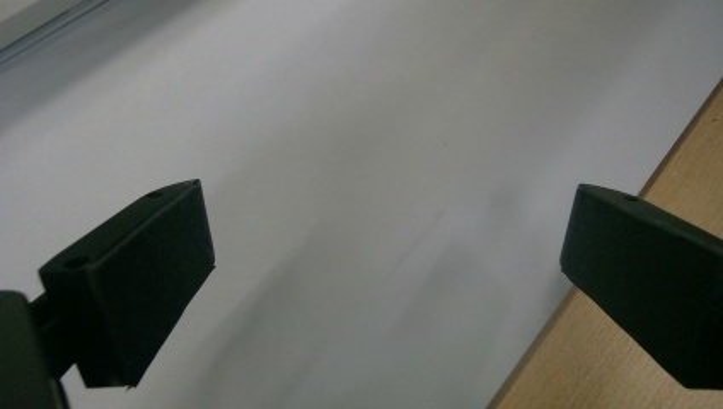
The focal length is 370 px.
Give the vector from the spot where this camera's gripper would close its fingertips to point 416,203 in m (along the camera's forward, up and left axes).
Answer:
(0.017, 0.002, -0.009)

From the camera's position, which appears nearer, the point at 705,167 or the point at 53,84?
the point at 705,167

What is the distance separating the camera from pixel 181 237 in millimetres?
76

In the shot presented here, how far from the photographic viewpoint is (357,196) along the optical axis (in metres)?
0.132

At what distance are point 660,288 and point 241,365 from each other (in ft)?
0.345

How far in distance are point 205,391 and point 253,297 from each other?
0.029 metres

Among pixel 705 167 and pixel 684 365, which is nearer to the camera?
pixel 684 365

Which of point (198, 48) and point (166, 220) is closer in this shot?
point (166, 220)

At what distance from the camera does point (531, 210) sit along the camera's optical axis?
12.5 cm

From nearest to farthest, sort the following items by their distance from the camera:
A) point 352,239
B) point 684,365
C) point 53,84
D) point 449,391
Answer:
1. point 684,365
2. point 449,391
3. point 352,239
4. point 53,84

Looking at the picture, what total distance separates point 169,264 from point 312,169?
71 millimetres

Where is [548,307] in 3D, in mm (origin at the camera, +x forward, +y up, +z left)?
(111, -31, -56)

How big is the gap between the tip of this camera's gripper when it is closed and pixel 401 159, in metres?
0.032

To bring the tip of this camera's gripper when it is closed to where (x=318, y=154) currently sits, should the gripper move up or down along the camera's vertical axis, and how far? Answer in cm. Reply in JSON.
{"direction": "up", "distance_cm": 2.1}

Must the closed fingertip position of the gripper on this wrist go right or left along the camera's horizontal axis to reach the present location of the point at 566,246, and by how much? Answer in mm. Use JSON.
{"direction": "right", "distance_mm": 43}

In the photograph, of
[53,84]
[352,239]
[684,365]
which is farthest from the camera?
[53,84]

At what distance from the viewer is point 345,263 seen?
121mm

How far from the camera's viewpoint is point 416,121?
0.144 metres

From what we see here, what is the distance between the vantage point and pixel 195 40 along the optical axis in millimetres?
174

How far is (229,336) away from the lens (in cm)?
11.3

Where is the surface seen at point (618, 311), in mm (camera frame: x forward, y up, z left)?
(77, -22, -54)

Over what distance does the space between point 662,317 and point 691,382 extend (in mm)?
11

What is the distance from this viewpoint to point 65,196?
0.141 metres

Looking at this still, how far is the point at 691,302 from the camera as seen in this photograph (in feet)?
0.203

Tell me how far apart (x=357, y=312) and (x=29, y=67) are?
19.2 cm

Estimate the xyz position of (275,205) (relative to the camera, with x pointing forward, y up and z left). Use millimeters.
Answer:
(132, 0, 31)

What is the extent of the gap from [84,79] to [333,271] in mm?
149
